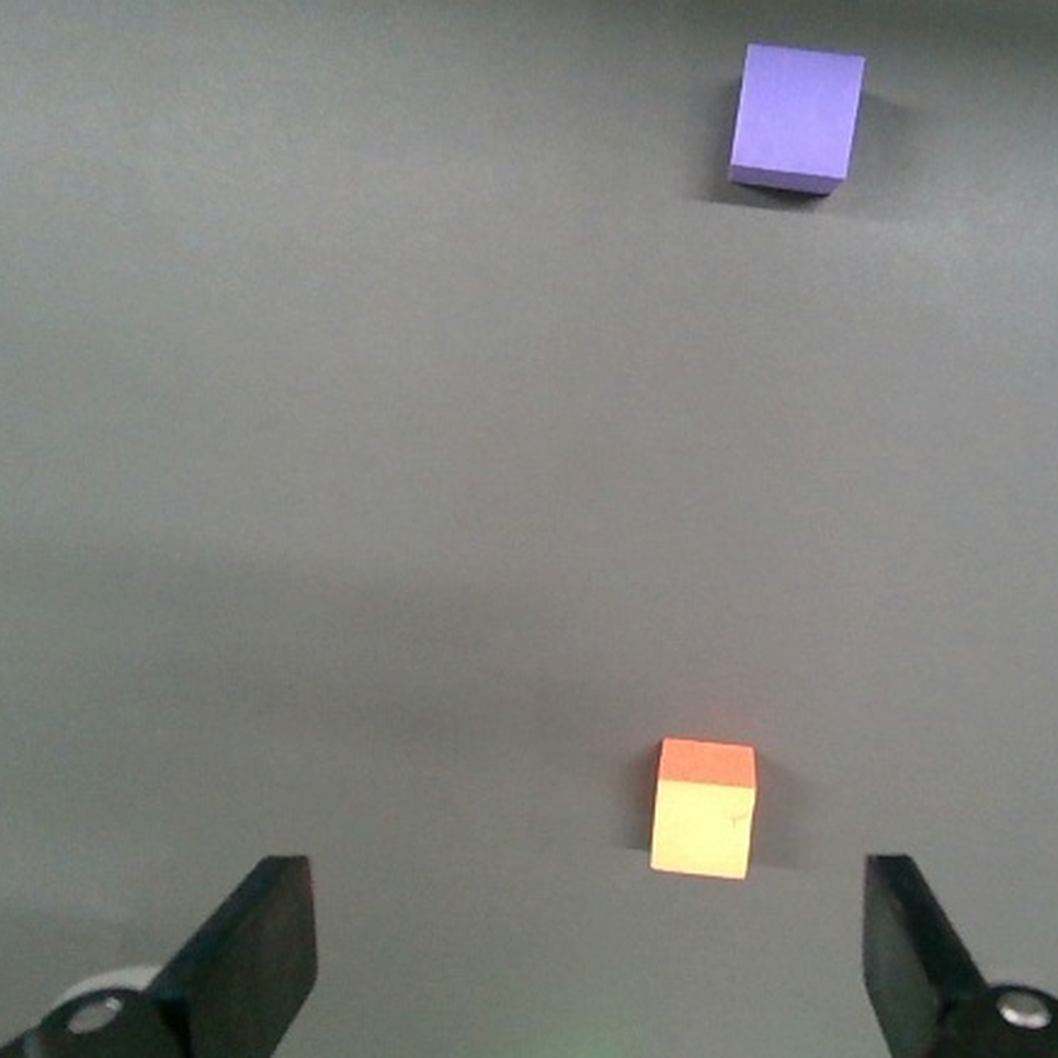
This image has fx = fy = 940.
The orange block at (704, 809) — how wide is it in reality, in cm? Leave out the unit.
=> 6.3
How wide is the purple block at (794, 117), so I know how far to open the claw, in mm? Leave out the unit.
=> 65
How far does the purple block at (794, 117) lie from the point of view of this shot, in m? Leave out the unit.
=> 0.498
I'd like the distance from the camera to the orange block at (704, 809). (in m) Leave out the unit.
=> 0.578
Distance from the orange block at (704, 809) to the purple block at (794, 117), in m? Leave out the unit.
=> 0.400
